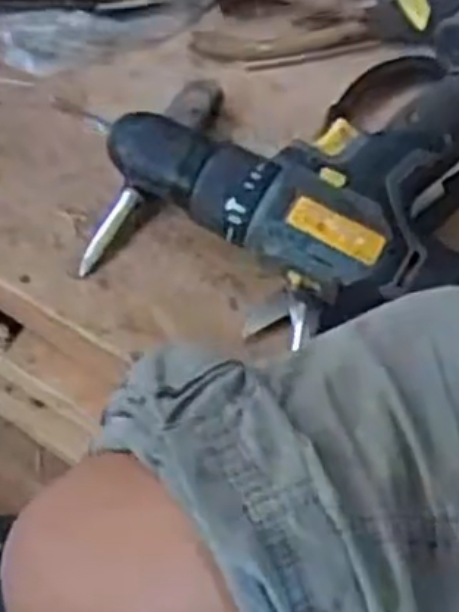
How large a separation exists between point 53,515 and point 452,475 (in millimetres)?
169

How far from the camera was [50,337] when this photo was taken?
611mm

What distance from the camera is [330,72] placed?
2.029 feet

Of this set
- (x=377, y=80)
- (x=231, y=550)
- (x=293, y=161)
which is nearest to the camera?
(x=231, y=550)

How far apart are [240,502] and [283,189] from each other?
18.6cm

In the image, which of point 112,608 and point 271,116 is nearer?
point 112,608

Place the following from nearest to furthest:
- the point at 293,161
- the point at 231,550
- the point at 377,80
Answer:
the point at 231,550 < the point at 293,161 < the point at 377,80

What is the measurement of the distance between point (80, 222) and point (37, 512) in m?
0.21

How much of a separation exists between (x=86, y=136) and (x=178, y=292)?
0.391 ft

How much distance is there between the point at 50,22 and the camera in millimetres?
607

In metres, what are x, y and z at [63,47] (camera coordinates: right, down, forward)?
(-0.105, -0.163, 0.613)

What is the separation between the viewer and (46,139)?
59.8 cm

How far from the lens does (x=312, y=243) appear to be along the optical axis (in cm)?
50.4

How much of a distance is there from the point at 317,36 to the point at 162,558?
0.36 meters

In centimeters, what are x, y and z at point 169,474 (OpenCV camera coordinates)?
(-2.5, 7.1, 40.0)

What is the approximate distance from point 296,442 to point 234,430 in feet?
0.09

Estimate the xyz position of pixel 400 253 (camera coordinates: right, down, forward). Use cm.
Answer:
(8.9, -2.7, 50.1)

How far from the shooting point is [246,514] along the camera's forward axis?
39.3 cm

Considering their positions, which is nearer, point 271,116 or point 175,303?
point 175,303

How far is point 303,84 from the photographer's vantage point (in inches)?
24.34

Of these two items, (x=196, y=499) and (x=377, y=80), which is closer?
(x=196, y=499)

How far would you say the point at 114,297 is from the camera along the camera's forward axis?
0.55 m

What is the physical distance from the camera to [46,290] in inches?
21.61
